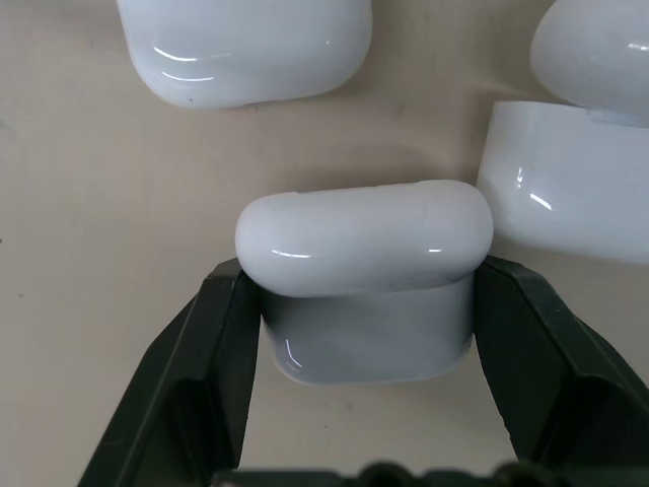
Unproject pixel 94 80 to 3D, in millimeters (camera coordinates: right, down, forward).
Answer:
(-51, -37, 88)

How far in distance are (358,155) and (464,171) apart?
2.4 cm

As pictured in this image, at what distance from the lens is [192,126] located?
0.090 metres

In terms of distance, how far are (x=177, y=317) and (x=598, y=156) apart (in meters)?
0.079

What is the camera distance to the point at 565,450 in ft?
0.212

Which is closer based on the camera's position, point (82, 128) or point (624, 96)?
point (624, 96)

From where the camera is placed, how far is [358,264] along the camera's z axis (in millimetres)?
75

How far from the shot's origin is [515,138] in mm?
74

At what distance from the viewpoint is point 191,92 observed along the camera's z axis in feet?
0.227

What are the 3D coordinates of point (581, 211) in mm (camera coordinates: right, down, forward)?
(46, -6, 71)

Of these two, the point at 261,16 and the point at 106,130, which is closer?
the point at 261,16

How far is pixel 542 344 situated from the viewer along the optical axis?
6.6 centimetres

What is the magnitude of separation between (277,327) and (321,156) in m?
0.040

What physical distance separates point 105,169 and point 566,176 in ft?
0.324

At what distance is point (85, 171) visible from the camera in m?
0.095

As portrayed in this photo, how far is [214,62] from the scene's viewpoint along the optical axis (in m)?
0.065

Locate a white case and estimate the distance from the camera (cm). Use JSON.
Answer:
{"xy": [365, 274], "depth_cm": 7.6}
